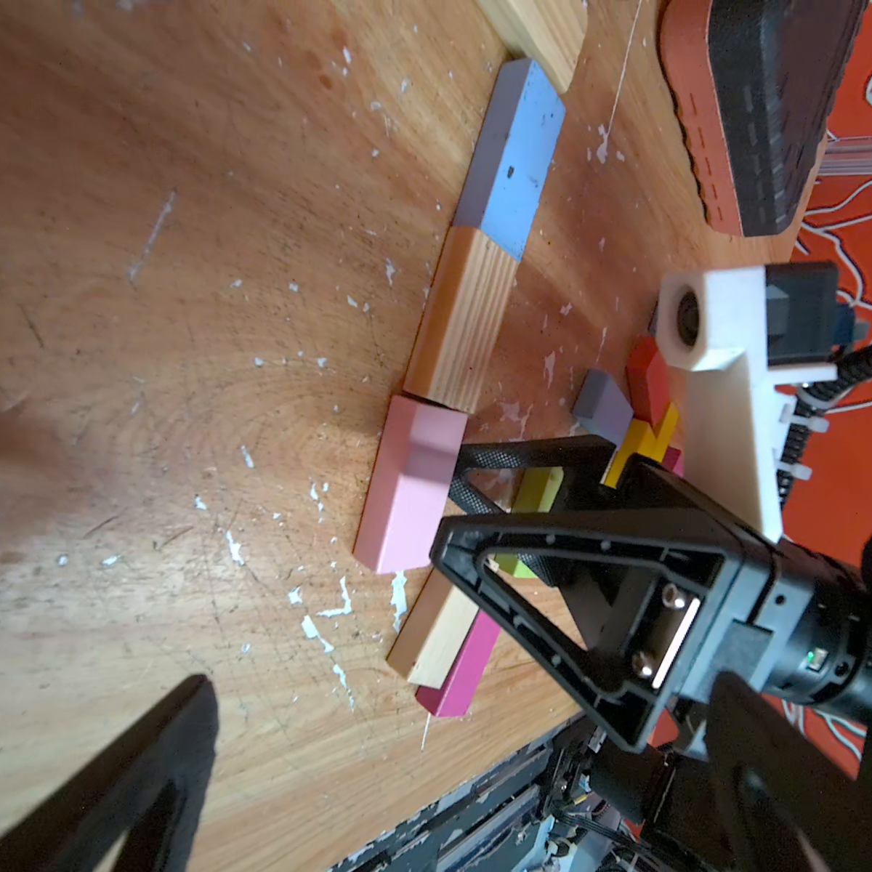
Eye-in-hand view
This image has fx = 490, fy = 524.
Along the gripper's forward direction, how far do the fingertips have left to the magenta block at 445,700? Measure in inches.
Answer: 3.5 inches
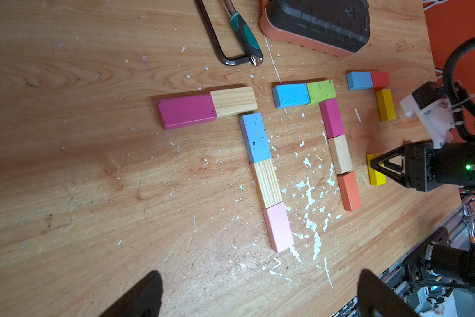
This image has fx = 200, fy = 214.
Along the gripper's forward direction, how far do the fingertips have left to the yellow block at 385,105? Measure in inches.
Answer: 13.9 inches
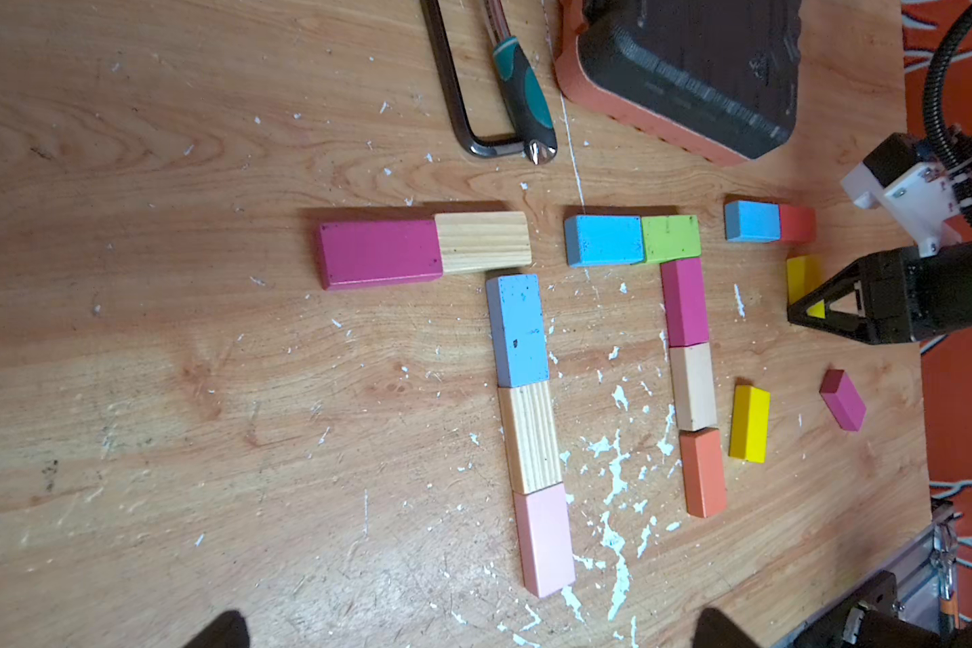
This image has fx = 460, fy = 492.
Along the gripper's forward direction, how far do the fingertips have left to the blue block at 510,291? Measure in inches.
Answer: 7.6 inches
